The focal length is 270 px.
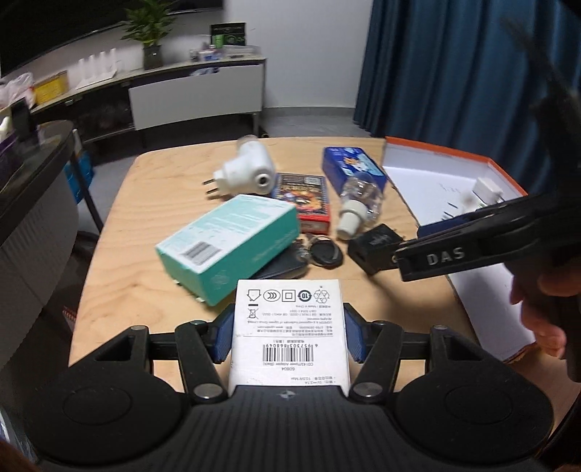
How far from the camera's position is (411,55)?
1.084m

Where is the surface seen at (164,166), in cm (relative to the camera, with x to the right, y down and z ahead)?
(-18.9, -12.3, 36.7)

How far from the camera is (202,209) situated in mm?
297

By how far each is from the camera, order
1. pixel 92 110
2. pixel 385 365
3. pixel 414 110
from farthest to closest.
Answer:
pixel 414 110
pixel 92 110
pixel 385 365

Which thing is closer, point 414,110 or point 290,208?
point 290,208

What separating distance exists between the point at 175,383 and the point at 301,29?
1.835m

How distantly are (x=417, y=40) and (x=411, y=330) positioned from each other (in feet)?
5.090

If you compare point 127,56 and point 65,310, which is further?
point 127,56

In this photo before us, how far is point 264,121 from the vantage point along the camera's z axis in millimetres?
1632

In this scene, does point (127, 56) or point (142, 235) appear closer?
point (142, 235)

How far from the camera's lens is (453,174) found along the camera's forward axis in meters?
0.409

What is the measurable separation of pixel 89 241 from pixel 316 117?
5.362ft

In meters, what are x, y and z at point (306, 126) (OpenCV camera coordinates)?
(0.113, -0.784, 1.616)

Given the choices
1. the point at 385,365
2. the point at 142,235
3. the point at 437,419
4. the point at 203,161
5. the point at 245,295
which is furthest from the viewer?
the point at 203,161

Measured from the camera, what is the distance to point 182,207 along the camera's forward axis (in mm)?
297

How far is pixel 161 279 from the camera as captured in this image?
221 mm

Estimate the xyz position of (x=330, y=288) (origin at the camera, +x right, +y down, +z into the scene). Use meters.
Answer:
(0.022, 0.022, 0.143)

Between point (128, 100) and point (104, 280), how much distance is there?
1.245 m

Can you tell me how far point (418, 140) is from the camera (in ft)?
4.403

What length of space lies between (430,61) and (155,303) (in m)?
1.621

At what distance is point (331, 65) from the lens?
59.52 inches

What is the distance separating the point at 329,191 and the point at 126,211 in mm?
256

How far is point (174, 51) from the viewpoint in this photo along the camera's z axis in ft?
3.796
